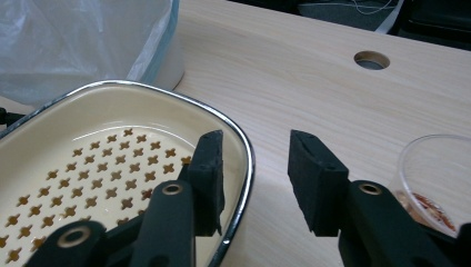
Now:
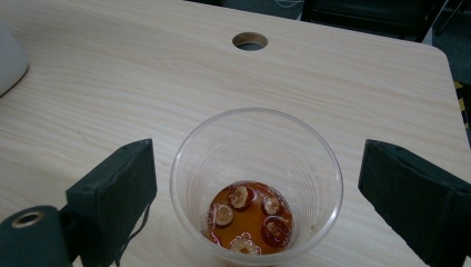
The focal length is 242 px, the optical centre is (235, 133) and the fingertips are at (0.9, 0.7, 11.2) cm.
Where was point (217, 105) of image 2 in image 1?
[349, 118]
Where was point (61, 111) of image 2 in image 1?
[219, 110]
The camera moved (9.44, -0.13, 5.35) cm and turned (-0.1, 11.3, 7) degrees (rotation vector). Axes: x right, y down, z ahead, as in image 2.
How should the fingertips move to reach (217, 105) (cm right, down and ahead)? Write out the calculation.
Same point in image 1: (349, 118)
Lens distortion: small
With the camera's turn undone = (349, 118) rotated by (0.1, -11.3, -7) degrees = (293, 109)
Shift in x = 293 − 217 = 76 px
Pixels from centre = 293 − 235 = 58 px
Depth = (focal length × move right − pixels from centre × move ahead) ÷ shift = (242 × 9.44 − 58 × 5.35) ÷ 76 = (2284.48 − 310.3) ÷ 76 = 1974.18 ÷ 76 = 26.0 cm
Right of the camera = (x − centre x) × depth ÷ focal length = (217 − 235) × 26.0 ÷ 242 = -1.9 cm
Down from the camera = (y − centre y) × depth ÷ focal length = (105 − 133) × 26.0 ÷ 242 = -3.0 cm
From the fingertips = (right, down, depth) − fingertips = (-1.9, -3.0, 26.0) − (0.9, 0.7, 11.2) = (-2.8, -3.7, 14.8) cm
Would the fingertips close on that exact spot? no
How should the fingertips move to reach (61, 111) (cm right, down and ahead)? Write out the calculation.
Same point in image 1: (219, 110)
Lens distortion: small
With the camera's turn undone = (219, 110) rotated by (0.1, -11.3, -7) degrees = (167, 114)
Shift in x = 167 − 61 = 106 px
Pixels from centre = 167 − 235 = -68 px
Depth = (focal length × move right − pixels from centre × move ahead) ÷ shift = (242 × 9.44 − (-68) × 5.35) ÷ 106 = (2284.48 − (-363.8)) ÷ 106 = 2648.28 ÷ 106 = 25.0 cm
Right of the camera = (x − centre x) × depth ÷ focal length = (61 − 235) × 25.0 ÷ 242 = -18.0 cm
Down from the camera = (y − centre y) × depth ÷ focal length = (111 − 133) × 25.0 ÷ 242 = -2.3 cm
From the fingertips = (right, down, depth) − fingertips = (-18.0, -2.3, 25.0) − (0.9, 0.7, 11.2) = (-18.9, -3.0, 13.8) cm
Would the fingertips close on that exact spot? no
